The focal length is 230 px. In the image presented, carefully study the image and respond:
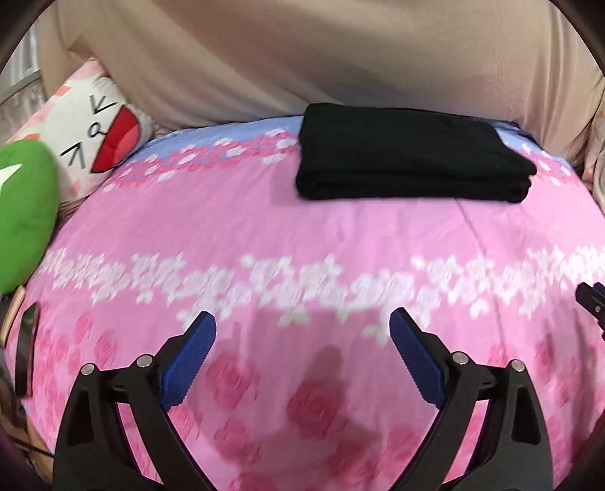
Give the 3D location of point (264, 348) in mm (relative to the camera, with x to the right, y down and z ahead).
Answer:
(-25, 69, 144)

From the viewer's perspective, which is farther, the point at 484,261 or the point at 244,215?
the point at 244,215

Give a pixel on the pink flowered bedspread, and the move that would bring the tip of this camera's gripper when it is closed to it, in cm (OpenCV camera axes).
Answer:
[264,234], offset (-3.4, -4.5, 8.7)

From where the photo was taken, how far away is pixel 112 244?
0.790 ft

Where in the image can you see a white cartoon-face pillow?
(90,132)

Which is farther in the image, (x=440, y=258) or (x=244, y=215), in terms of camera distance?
(x=244, y=215)

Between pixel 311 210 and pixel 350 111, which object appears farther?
pixel 350 111

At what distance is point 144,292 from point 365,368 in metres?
0.201

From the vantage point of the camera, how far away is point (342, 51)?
276mm

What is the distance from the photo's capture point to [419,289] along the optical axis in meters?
0.160

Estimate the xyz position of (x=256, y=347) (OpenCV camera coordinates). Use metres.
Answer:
(-0.030, 0.069, 0.145)

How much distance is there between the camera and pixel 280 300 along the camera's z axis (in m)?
0.168

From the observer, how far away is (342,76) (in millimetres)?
328

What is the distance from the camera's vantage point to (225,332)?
0.153 m

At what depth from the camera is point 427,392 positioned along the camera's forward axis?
0.065 m

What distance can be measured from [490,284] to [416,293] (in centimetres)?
7.6

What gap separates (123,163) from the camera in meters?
0.466

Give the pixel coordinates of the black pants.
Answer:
(412, 151)

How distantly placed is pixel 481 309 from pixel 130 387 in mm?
216

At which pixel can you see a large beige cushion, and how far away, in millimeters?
(302,56), 301 millimeters

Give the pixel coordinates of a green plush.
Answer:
(22, 215)

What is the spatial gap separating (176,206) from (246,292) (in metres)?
0.181
